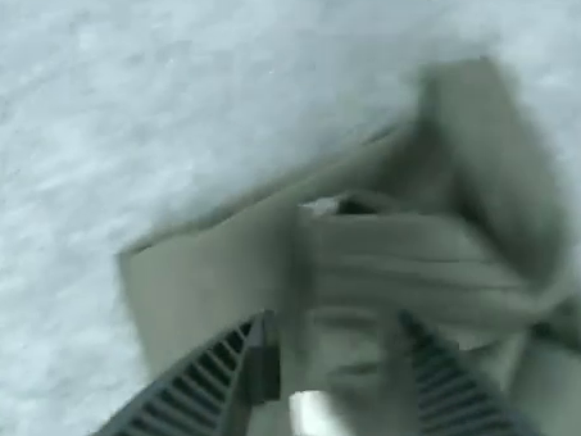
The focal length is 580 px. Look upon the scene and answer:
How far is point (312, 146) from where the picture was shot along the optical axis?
217 mm

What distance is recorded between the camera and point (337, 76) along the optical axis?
22.1 cm

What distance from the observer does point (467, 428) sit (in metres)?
0.088

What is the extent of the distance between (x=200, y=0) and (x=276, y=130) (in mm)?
59

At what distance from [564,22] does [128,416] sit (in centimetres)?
21.2

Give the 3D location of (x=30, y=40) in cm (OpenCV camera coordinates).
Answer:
(-9.8, -6.7, 22.5)

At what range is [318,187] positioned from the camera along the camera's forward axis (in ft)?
0.693

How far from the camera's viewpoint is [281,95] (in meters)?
0.220

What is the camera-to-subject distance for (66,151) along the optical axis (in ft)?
0.718

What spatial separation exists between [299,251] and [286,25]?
0.288ft

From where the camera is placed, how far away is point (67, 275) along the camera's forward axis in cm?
21.2

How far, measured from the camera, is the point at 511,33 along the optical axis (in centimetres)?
22.1

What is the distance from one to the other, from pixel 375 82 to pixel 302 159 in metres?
0.041

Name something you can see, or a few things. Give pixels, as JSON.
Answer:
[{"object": "dark shirt", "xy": [444, 241]}]

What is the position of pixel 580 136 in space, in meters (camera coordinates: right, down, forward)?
(0.109, -0.031, 0.214)
